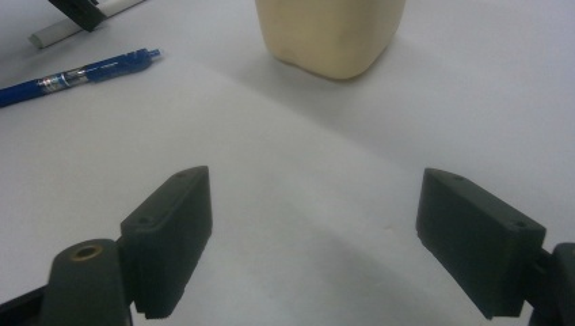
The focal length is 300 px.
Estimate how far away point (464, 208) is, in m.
0.077
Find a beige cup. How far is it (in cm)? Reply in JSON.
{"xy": [328, 33], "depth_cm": 17.2}
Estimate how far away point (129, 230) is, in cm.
6.3
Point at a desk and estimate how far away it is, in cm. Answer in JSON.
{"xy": [326, 169], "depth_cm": 17.0}
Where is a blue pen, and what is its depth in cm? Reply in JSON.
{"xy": [76, 75], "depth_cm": 22.8}
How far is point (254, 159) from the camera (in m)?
0.178
